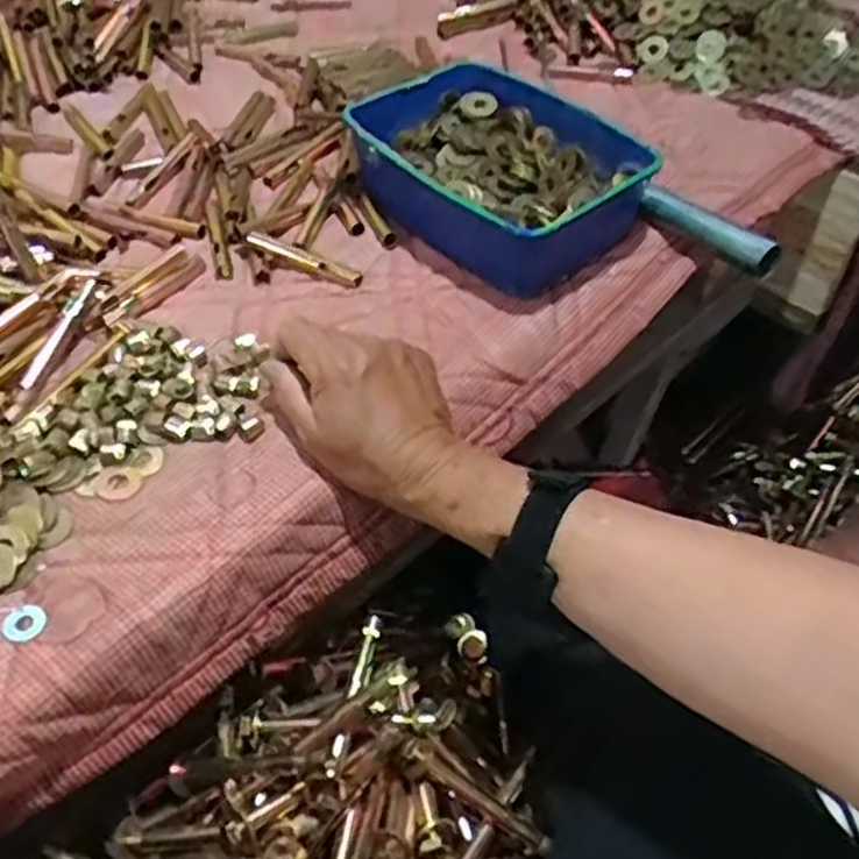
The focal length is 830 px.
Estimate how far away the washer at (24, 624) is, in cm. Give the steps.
Edges: (0, 625), (46, 625)
True span: about 2.3 cm
Span in pixels = 46 - 0 = 46 px
Depth = focal length * true span / span in pixels = 830 * 2.3 / 46 = 41.5 cm
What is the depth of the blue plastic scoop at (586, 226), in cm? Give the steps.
Edges: (416, 79), (756, 276)
True span: about 27.9 cm
Span in pixels = sqrt((756 - 416)^2 + (276 - 79)^2) = 393 px
Depth = focal length * true span / span in pixels = 830 * 27.9 / 393 = 58.9 cm
